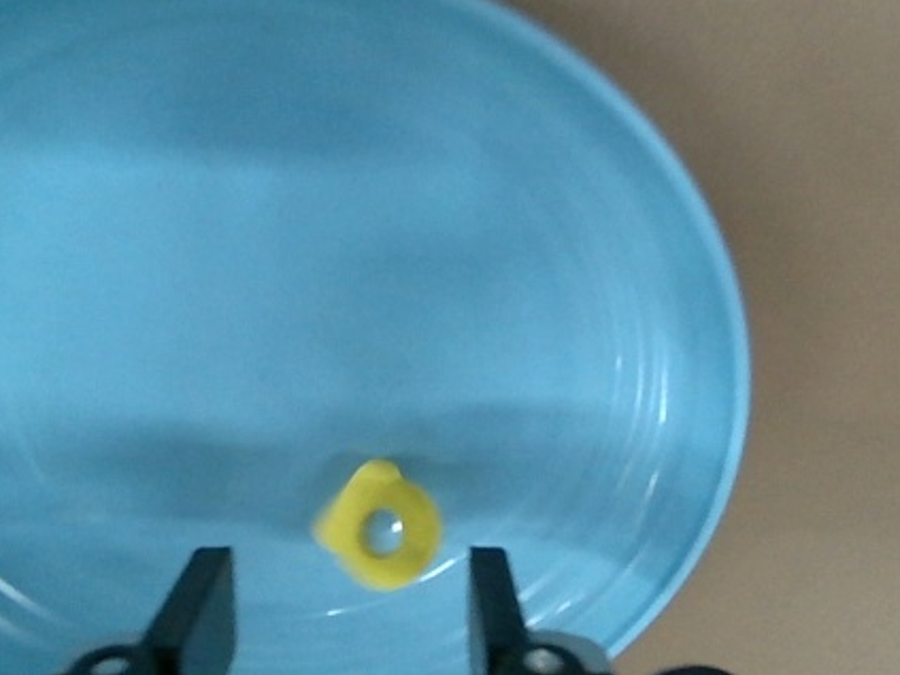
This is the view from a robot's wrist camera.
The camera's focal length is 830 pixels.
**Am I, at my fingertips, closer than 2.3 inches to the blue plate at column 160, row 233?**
No.

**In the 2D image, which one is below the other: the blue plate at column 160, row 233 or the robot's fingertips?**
The robot's fingertips.

